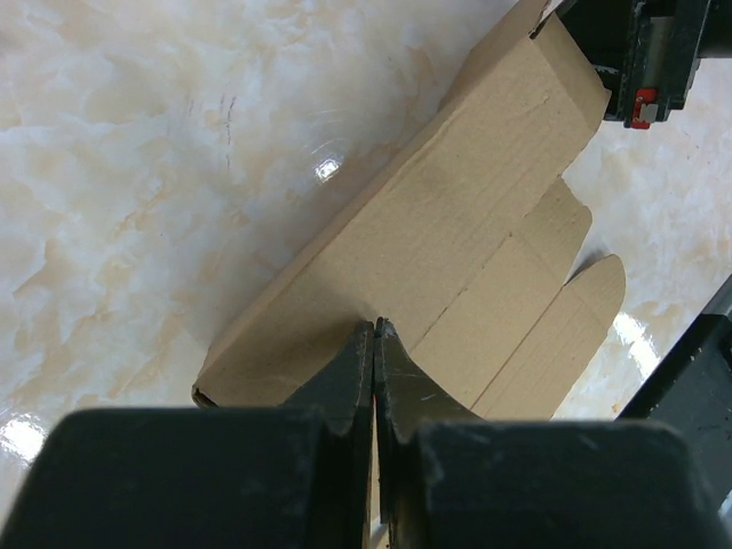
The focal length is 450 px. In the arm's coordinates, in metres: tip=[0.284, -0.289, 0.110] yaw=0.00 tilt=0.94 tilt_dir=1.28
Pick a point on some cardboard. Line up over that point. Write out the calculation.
Cardboard: pixel (438, 251)
Spot straight below the gripper: (312, 313)
Error right in the image: about 0.025 m
Error up in the image: about 0.027 m
Image right, in the arm's axes = (cos(yaw), sin(yaw)) = (cos(0.00), sin(0.00)) = (1.000, 0.000)
Image up, in the arm's axes = (-sin(yaw), cos(yaw)) = (0.000, 1.000)
Move = error right * image right + error up * image up = 0.025 * (1.000, 0.000) + 0.027 * (0.000, 1.000) = (0.025, 0.027) m
Goal = tip + move = (0.284, -0.289) + (0.025, 0.027) = (0.309, -0.262) m
Length of the move = sqrt(0.025^2 + 0.027^2) = 0.037 m
Lined up before moving (within 0.02 m)? 0.037 >= 0.02, so no
